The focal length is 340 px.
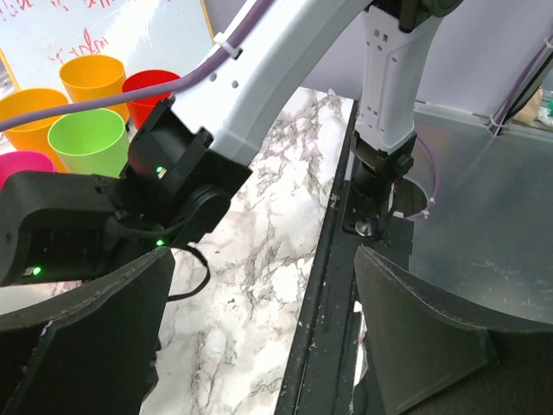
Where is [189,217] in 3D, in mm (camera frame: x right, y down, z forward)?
(-62, 4, 234)

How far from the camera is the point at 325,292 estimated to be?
0.48 m

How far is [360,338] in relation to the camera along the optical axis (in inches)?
17.47

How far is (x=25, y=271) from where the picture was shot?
194 millimetres

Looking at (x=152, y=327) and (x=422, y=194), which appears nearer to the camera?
(x=152, y=327)

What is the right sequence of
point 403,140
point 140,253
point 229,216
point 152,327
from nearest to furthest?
point 152,327 < point 140,253 < point 403,140 < point 229,216

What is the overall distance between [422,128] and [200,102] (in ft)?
2.00

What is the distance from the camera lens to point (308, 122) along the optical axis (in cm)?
69.4

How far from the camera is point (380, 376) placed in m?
0.11

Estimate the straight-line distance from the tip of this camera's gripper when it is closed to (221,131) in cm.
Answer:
10.5

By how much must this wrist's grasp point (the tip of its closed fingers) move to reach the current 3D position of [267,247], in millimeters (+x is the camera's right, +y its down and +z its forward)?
(-11, 36, 365)

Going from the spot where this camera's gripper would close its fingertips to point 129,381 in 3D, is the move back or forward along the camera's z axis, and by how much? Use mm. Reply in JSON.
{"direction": "back", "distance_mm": 45}

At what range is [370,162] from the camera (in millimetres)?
487

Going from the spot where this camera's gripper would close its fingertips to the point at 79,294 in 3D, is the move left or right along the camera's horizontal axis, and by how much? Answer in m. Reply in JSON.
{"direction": "left", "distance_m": 0.048}

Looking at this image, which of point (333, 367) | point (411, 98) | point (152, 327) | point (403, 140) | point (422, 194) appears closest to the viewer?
point (152, 327)

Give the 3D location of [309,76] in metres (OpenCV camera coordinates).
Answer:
(0.071, -0.317, 0.793)

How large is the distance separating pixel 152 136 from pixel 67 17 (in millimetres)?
494

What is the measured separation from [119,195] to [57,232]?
0.05m

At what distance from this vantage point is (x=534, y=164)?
67.6 centimetres

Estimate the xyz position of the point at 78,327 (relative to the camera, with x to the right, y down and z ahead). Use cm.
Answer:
(-4.7, 2.7, 7.8)

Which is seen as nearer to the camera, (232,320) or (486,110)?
(232,320)

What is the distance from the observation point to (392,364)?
0.10 meters

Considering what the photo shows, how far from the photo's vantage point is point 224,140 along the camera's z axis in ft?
0.74

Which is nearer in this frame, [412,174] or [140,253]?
[140,253]

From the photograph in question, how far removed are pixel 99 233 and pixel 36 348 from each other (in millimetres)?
177

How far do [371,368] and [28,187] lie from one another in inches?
15.93
